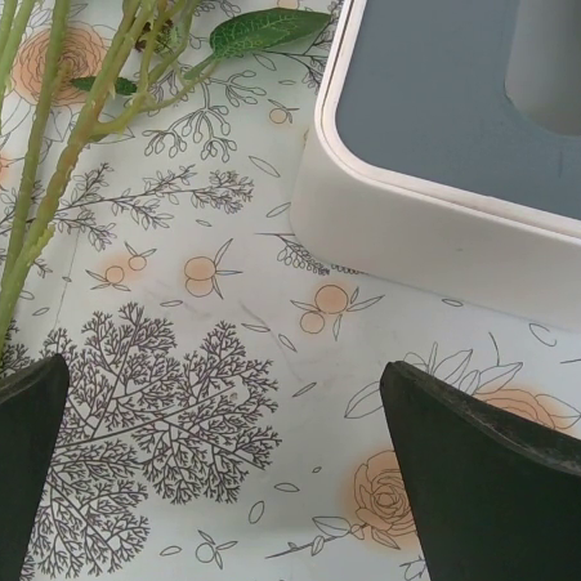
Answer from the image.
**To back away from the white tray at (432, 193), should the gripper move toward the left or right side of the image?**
left

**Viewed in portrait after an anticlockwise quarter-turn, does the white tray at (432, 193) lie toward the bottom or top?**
top

